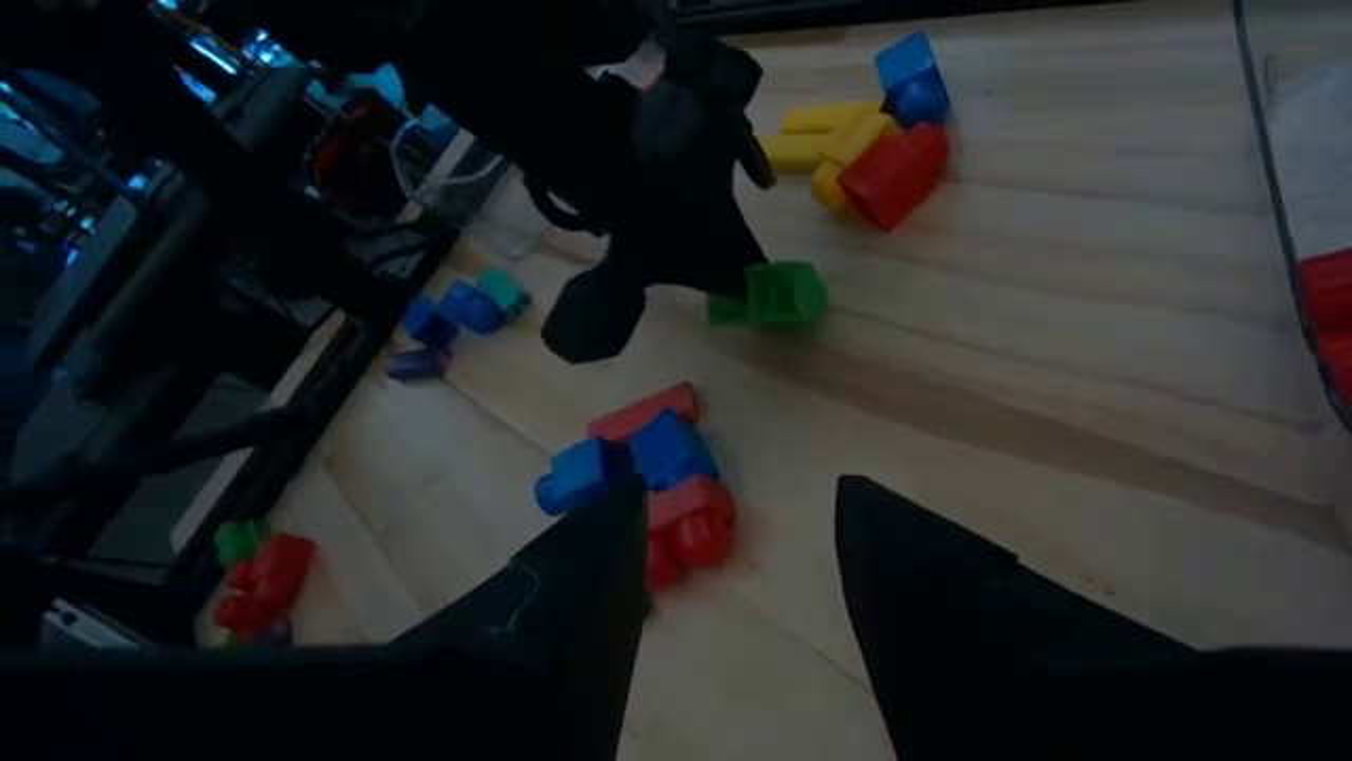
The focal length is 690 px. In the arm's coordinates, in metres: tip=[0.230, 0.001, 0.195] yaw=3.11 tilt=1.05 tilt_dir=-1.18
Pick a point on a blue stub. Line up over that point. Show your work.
Blue stub: pixel (668, 451)
Where the gripper would land: (1040, 678)
Gap right in the picture ≈ -0.152 m
Gap up in the picture ≈ 0.124 m
Picture right, in the arm's axes = (cos(yaw), sin(yaw)) = (cos(3.11), sin(3.11)) = (-1.000, 0.032)
Picture up, in the arm's axes = (-sin(yaw), cos(yaw)) = (-0.032, -1.000)
Move = gap right × picture right + gap up × picture up = -0.152 × (-1.000, 0.032) + 0.124 × (-0.032, -1.000) = (0.148, -0.129) m
New position = tip + move = (0.230, 0.001) + (0.148, -0.129) = (0.378, -0.128) m
Length of the move = √(0.148² + (-0.129)²) = 0.196 m
Lined up before moving (within 0.02 m)? 0.196 ≥ 0.02, so no
